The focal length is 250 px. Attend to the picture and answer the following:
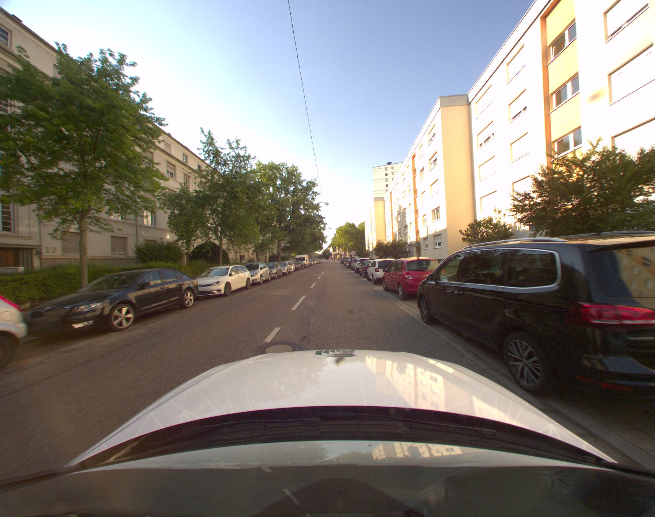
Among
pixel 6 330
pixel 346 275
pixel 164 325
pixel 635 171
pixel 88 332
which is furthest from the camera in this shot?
pixel 346 275

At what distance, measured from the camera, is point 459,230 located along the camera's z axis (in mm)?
22631

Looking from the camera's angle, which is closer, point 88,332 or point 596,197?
point 88,332

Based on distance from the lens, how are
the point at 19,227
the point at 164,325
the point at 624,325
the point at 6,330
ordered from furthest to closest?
the point at 19,227 > the point at 164,325 > the point at 6,330 > the point at 624,325

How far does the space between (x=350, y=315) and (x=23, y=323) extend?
6316mm

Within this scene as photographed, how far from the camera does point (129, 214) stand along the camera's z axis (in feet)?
39.5

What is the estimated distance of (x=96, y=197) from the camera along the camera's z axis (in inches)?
355

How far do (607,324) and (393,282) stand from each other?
7.68m

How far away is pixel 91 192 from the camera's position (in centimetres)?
874

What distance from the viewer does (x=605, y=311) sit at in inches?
83.7

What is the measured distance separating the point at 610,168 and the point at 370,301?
836 cm

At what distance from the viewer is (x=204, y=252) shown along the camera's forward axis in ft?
84.6

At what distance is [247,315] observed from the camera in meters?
7.03

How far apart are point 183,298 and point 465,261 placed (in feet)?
27.6

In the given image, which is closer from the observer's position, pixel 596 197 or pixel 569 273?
pixel 569 273

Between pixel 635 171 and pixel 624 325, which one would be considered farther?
pixel 635 171

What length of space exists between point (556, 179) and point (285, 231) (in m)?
41.3

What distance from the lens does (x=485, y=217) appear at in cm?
1865

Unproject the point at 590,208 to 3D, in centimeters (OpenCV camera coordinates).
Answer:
(833, -154, 791)

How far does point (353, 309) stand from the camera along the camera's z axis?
7.59m

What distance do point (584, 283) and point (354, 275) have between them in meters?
20.9

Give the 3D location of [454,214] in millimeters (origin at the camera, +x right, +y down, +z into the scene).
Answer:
(11352, -3899, 22673)

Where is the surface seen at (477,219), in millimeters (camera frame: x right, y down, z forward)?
(10746, -2715, 18070)
